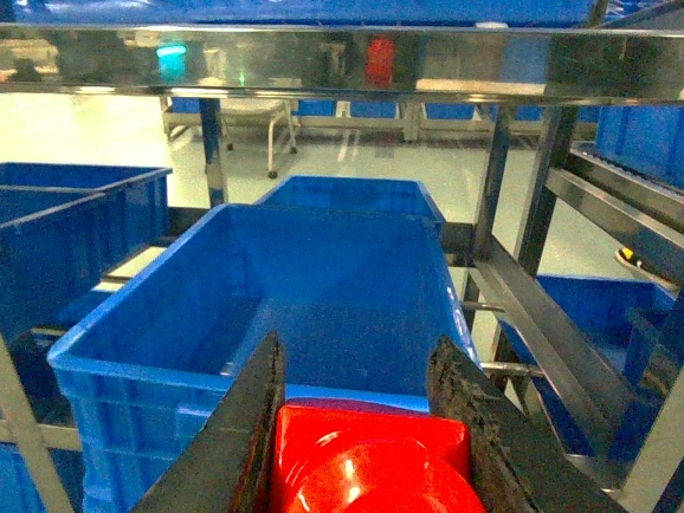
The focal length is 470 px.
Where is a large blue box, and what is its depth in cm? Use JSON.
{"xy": [204, 305], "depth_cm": 65.7}
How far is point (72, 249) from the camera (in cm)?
80.9
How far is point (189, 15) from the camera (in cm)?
35.1
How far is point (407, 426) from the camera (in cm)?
7.5
